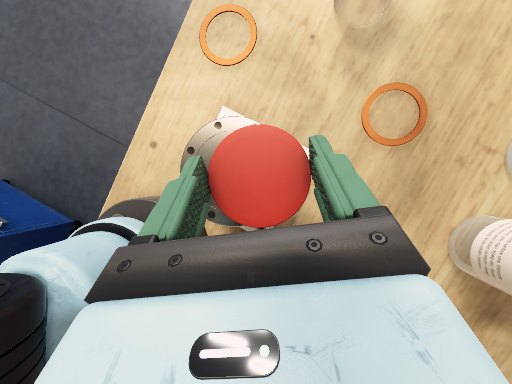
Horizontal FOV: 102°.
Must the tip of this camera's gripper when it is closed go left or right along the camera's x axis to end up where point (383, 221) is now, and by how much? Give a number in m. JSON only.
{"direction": "right", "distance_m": 0.038}

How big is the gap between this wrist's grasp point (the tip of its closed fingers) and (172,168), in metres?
0.203

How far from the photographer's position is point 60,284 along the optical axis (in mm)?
147

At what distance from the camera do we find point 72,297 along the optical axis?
147mm

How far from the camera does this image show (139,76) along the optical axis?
1.234 metres

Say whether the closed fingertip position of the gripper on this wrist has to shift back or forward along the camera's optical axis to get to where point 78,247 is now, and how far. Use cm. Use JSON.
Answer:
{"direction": "forward", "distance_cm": 2.0}

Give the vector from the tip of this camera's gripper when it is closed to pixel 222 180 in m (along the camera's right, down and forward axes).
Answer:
(-0.025, 0.013, -0.001)

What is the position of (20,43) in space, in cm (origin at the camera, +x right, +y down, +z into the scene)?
(-147.1, -92.8, 129.9)

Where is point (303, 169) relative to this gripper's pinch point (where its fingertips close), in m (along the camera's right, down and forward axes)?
(0.032, 0.006, -0.008)

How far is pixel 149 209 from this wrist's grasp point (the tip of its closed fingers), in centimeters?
18.7

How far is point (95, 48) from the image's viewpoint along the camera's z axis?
125.1cm

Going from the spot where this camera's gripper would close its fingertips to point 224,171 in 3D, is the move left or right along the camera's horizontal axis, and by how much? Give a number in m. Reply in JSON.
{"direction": "left", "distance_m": 0.023}

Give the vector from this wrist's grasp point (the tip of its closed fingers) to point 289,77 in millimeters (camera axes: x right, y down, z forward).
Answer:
(45, -136, 133)

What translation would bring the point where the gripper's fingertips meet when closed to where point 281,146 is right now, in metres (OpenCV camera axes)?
(0.017, -0.010, -0.007)

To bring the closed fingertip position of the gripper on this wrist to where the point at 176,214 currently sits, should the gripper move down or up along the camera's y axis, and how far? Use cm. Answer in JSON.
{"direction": "down", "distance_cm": 3.2}

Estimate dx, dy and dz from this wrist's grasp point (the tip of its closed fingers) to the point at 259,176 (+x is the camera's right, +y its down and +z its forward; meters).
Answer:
(0.002, 0.010, -0.004)

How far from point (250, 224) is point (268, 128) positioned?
69mm

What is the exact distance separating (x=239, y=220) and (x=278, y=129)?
70mm

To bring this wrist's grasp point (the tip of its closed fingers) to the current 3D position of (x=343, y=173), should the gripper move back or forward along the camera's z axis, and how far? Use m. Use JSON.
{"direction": "back", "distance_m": 0.052}

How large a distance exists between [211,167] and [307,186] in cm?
7.0
